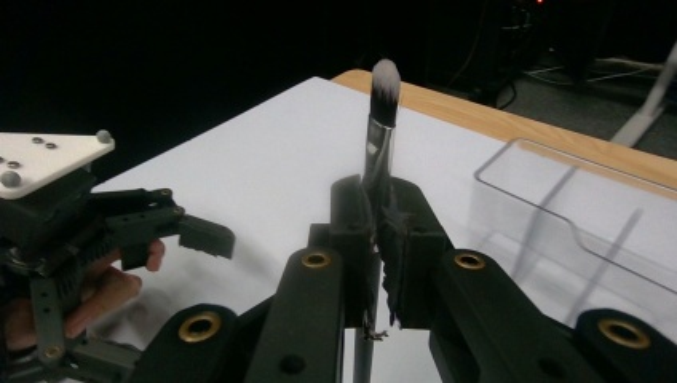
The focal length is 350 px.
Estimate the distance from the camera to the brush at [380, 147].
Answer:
3.4 inches
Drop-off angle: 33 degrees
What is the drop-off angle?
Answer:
The drop-off angle is 33 degrees.
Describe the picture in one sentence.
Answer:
A black gripper holds a brush upright above a white table, with a clear plastic container on the right and a hand beside another gripper on the left.
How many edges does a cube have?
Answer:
Twelve edges
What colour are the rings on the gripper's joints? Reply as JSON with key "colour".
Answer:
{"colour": "gold"}
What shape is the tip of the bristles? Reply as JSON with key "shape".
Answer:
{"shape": "rounded"}
